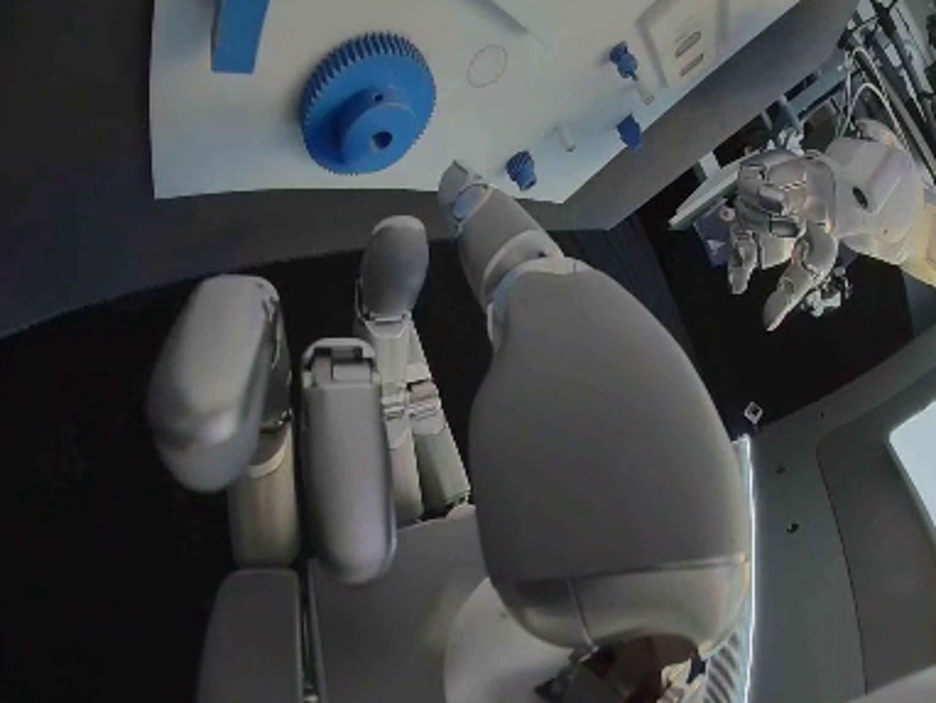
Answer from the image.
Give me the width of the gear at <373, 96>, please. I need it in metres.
About 0.056 m
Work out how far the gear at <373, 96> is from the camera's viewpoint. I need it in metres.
About 0.111 m
